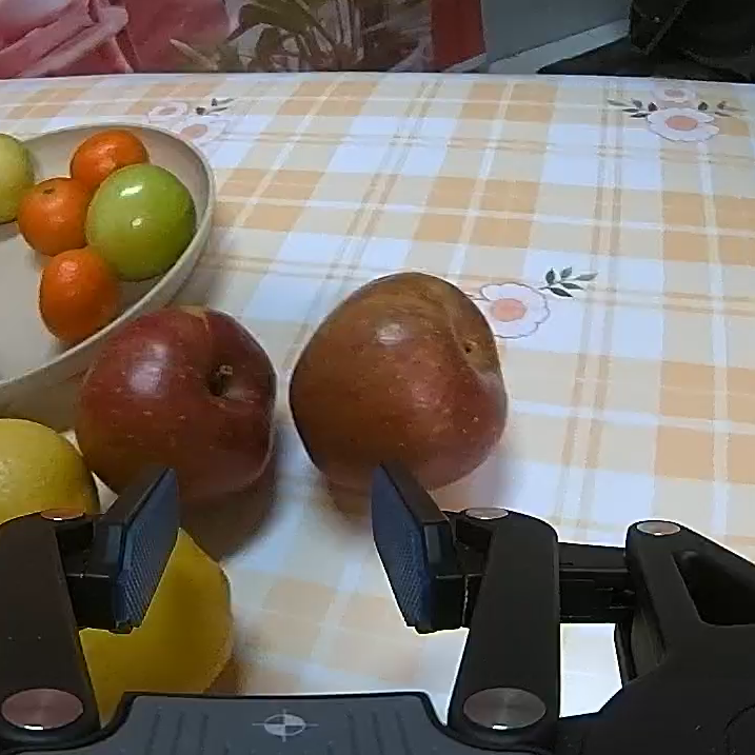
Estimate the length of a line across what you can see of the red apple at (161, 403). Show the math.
Physical size ≈ 5.9 cm
Endpoints: (78, 401), (274, 408)
Size in the image = √((274 - 78)² + (408 - 401)²) = 196 px
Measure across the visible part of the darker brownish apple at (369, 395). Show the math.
Physical size ≈ 6.1 cm
Endpoints: (294, 421), (497, 353)
Size in the image = √((497 - 294)² + (421 - 353)²) = 214 px
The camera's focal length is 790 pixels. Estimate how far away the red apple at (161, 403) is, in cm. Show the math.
Distance from the camera = focal length · physical size / size in the image = 790 · 5.9 / 196 = 23.8 cm
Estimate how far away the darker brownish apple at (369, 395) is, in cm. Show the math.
Distance from the camera = focal length · physical size / size in the image = 790 · 6.1 / 214 = 22.5 cm
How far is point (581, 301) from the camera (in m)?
0.28
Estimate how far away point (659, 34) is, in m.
1.25
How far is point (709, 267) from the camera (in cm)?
27.6
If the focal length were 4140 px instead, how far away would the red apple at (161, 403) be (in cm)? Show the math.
Distance from the camera = focal length · physical size / size in the image = 4140 · 5.9 / 196 = 124.6 cm
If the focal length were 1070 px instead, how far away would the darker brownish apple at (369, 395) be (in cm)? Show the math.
Distance from the camera = focal length · physical size / size in the image = 1070 · 6.1 / 214 = 30.5 cm
